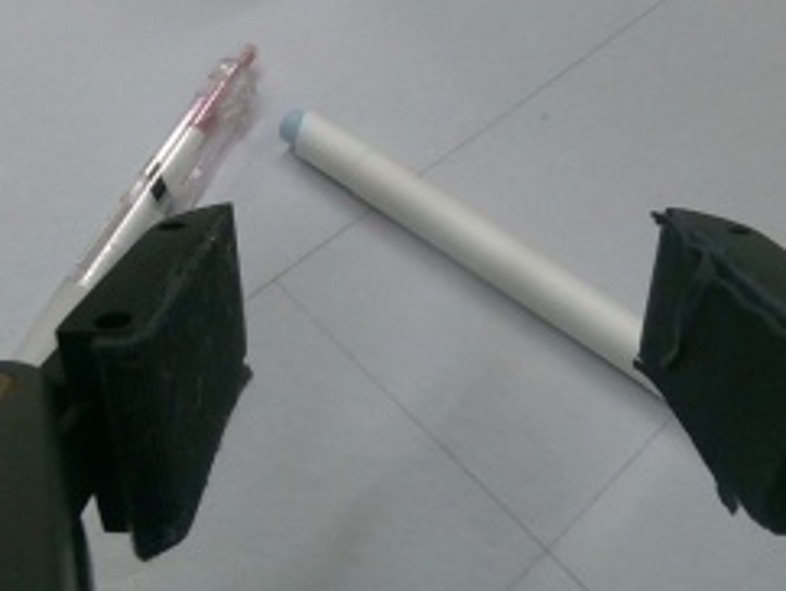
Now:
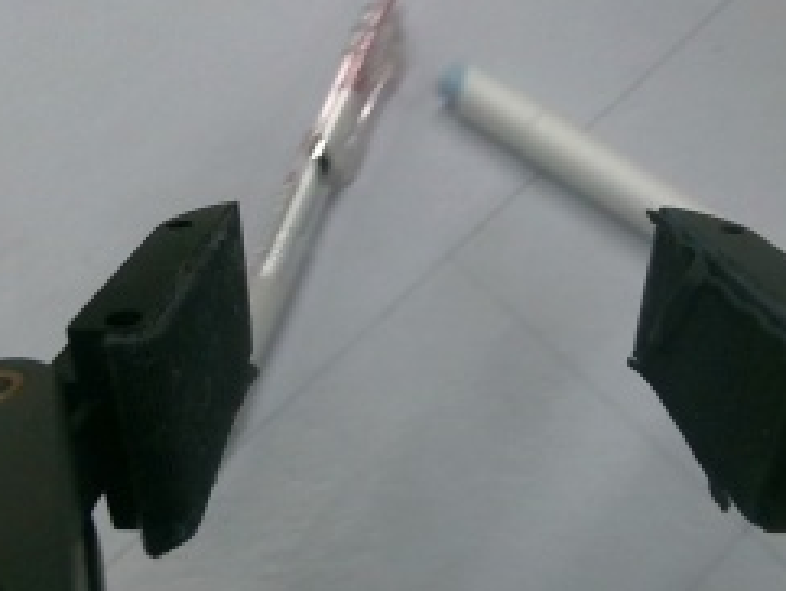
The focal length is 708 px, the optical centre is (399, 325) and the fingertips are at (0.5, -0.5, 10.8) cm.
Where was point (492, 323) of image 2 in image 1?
[308, 344]
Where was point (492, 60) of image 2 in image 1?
[337, 115]
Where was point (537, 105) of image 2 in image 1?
[366, 145]
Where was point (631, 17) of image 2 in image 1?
[469, 87]
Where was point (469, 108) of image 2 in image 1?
[303, 147]
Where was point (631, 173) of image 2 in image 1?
[458, 213]
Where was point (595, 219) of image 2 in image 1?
[420, 251]
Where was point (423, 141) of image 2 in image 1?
[264, 180]
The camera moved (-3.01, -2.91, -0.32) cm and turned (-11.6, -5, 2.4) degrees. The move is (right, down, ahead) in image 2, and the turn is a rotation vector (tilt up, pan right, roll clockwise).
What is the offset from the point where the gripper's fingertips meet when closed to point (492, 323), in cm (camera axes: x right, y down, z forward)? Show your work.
In image 1: (308, 344)
Lens distortion: small
Without the rotation = (308, 344) rotated by (11.6, 5, -2.4) degrees = (367, 202)
Disparity in x = 367 − 492 = -125 px
Pixels from centre = 367 − 399 = -32 px
Depth = (focal length × move right − pixels from centre × move ahead) ÷ disparity = (708 × (-3.01) − (-32) × (-0.32)) ÷ (-125) = (-2131.08 − 10.24) ÷ (-125) = -2141.32 ÷ (-125) = 17.1 cm
Right of the camera = (x − centre x) × depth ÷ focal length = (492 − 399) × 17.1 ÷ 708 = 2.2 cm
Down from the camera = (y − centre y) × depth ÷ focal length = (323 − 325) × 17.1 ÷ 708 = 0.0 cm
Offset = (right, down, depth) − fingertips = (2.2, 0.0, 17.1) − (0.5, -0.5, 10.8) = (1.7, 0.5, 6.3) cm
Would closing now pinch that exact spot? no
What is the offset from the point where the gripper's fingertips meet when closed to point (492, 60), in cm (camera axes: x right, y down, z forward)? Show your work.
In image 1: (337, 115)
Lens distortion: small
Without the rotation = (337, 115) rotated by (11.6, 5, -2.4) degrees = (384, -50)
Disparity in y = -50 − 60 = -110 px
Pixels from centre = -50 − 325 = -375 px
Depth = (focal length × move down − pixels from centre × move ahead) ÷ disparity = (708 × (-2.91) − (-375) × (-0.32)) ÷ (-110) = (-2060.28 − 120) ÷ (-110) = -2180.28 ÷ (-110) = 19.8 cm
Right of the camera = (x − centre x) × depth ÷ focal length = (492 − 399) × 19.8 ÷ 708 = 2.6 cm
Down from the camera = (y − centre y) × depth ÷ focal length = (60 − 325) × 19.8 ÷ 708 = -7.4 cm
Offset = (right, down, depth) − fingertips = (2.6, -7.4, 19.8) − (0.5, -0.5, 10.8) = (2.1, -6.9, 9.0) cm
Would closing now pinch that exact spot? no
